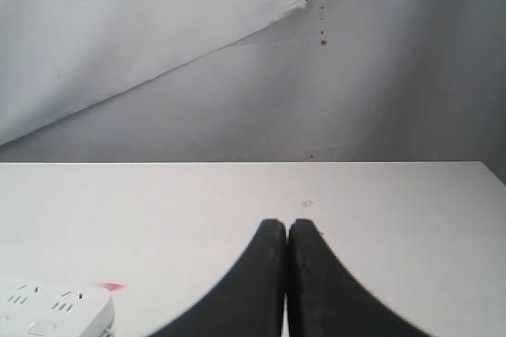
In the pointing direction, the distance still to close between the jaws and the power strip seen at column 43, row 320 is 19.3 centimetres.
In the gripper's camera frame, the direction toward the power strip seen at column 43, row 320 is down.
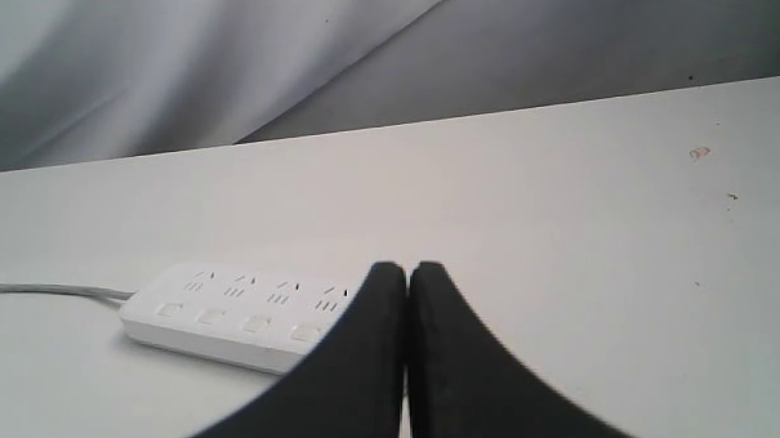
In the pointing direction, the distance still to close between the jaws and the power strip seen at column 231, row 317 is 27.4 centimetres.
